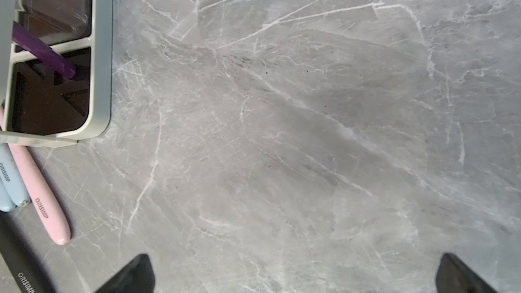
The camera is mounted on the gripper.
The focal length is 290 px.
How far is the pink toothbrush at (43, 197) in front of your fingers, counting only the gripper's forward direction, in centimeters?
about 11.0cm

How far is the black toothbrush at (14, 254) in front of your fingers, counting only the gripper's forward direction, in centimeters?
about 8.7cm

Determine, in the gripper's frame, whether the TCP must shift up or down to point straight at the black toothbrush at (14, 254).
down

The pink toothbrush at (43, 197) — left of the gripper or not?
yes

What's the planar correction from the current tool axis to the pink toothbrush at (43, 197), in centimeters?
20.1cm to the left, 7.5cm down

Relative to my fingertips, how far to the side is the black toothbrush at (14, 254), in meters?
0.218m to the left

